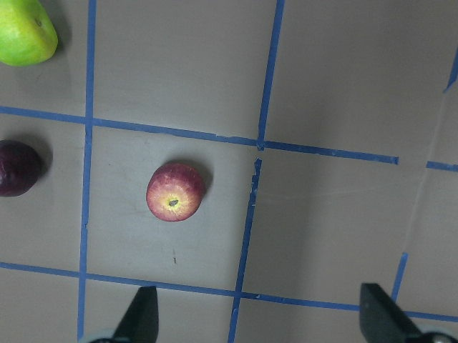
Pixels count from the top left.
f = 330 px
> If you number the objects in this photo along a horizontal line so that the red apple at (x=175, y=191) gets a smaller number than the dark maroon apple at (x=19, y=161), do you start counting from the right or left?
Right
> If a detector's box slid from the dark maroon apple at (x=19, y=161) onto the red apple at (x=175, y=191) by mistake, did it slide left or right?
Right
